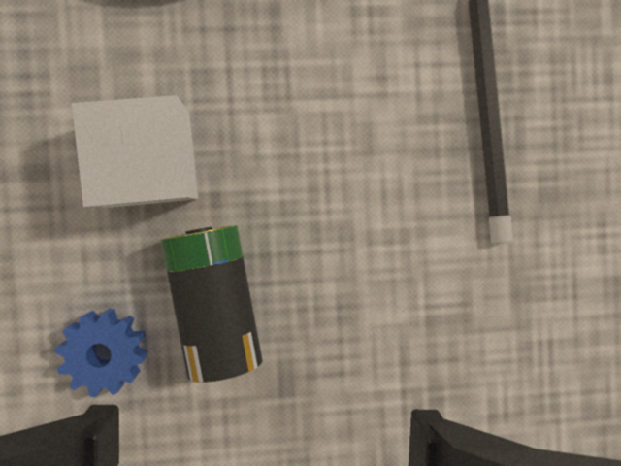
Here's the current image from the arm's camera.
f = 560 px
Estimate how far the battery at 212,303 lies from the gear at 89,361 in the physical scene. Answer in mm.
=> roughly 66 mm
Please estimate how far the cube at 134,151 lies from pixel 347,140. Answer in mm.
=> roughly 98 mm
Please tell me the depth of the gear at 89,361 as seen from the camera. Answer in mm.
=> roughly 243 mm
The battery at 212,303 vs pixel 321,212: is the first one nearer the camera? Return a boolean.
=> true
